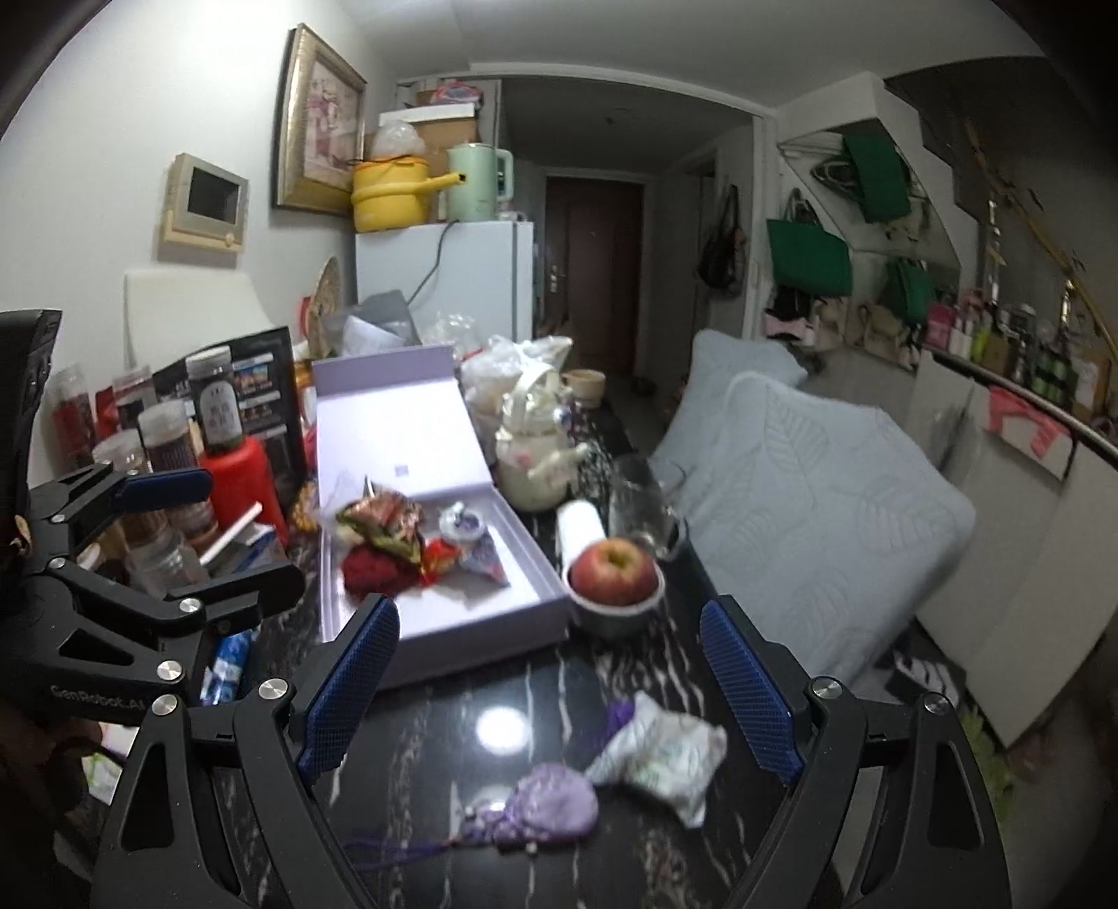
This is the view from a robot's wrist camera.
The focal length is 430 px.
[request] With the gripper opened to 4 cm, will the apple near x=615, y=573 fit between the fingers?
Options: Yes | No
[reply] No
